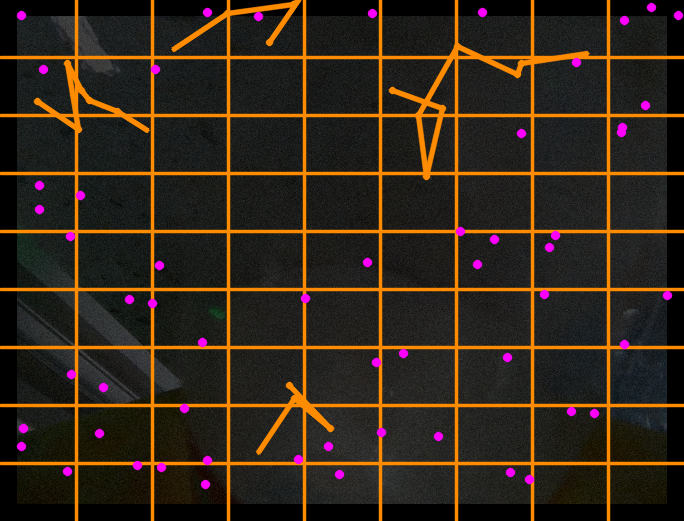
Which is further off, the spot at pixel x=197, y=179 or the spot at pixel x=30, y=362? spot at pixel x=30, y=362
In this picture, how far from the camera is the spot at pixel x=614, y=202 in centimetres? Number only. 8.9
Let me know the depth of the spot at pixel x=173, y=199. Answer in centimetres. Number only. 7.5
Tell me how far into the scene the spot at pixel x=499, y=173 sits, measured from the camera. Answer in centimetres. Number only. 8.1
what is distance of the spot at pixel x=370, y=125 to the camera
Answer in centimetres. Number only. 7.2
